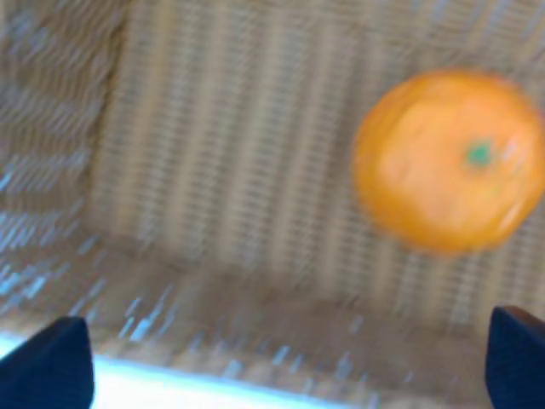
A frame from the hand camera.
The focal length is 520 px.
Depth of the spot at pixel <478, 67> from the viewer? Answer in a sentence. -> The z-distance from the camera to the spot at pixel <478, 67> is 266 millimeters.
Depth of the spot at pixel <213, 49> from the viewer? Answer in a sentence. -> The z-distance from the camera to the spot at pixel <213, 49> is 261 millimeters.
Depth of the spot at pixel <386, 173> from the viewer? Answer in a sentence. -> The z-distance from the camera to the spot at pixel <386, 173> is 221 millimeters.
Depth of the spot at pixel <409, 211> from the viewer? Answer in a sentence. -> The z-distance from the camera to the spot at pixel <409, 211> is 219 millimeters.
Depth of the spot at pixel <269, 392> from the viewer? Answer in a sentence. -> The z-distance from the camera to the spot at pixel <269, 392> is 194 millimeters.
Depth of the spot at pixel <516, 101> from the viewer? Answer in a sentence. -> The z-distance from the camera to the spot at pixel <516, 101> is 221 millimeters.
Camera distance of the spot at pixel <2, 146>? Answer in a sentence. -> The camera is separated from the spot at pixel <2, 146> by 206 millimeters.
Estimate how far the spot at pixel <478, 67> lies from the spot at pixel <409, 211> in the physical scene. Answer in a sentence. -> The straight-line distance between the spot at pixel <409, 211> and the spot at pixel <478, 67> is 98 millimeters.
